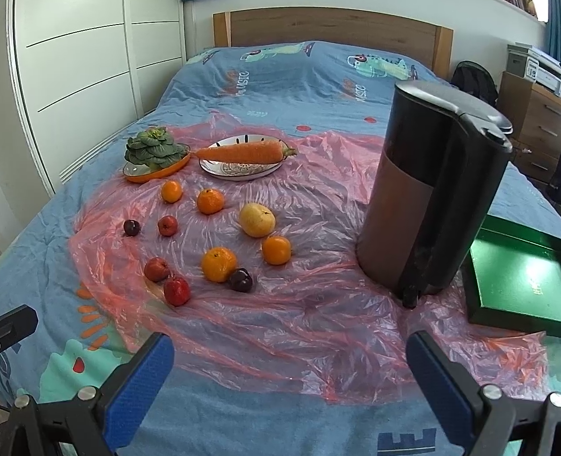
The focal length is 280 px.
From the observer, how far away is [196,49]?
1669mm

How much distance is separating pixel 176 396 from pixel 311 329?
0.160m

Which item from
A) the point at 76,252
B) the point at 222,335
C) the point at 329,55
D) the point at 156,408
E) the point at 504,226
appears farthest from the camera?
the point at 329,55

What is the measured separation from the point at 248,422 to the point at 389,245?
0.243 metres

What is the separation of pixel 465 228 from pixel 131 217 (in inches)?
19.05

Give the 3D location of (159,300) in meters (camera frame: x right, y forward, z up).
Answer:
(-0.153, 0.313, -0.088)

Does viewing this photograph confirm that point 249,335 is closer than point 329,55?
Yes

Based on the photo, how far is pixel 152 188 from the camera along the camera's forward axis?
507mm

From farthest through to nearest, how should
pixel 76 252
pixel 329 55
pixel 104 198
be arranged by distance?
pixel 329 55, pixel 104 198, pixel 76 252

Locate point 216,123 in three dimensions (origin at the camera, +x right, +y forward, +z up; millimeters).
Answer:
(-176, 709, 289)

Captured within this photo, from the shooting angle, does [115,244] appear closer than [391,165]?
No

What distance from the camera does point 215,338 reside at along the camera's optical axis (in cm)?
27.2

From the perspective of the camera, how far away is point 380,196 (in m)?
0.295

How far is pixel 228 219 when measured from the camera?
427mm

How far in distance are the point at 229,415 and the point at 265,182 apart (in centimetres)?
39.1

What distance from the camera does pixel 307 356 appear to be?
0.827 feet

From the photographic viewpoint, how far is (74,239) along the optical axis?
36.1 centimetres

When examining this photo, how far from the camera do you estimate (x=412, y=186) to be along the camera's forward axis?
0.798 feet

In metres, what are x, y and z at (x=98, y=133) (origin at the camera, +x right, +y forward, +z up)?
(-0.890, 1.080, 0.483)

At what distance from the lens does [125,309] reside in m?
0.299

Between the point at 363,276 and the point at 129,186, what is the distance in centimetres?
50.9

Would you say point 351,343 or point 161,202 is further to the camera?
point 161,202

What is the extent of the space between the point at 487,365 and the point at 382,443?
14.4 centimetres
